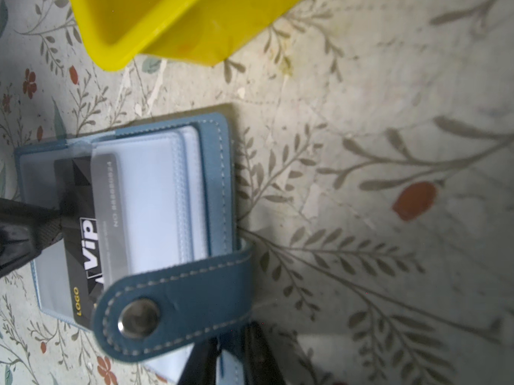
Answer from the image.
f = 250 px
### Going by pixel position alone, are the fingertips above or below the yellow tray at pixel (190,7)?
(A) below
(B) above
A

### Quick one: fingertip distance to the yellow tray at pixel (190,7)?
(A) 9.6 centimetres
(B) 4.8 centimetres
A

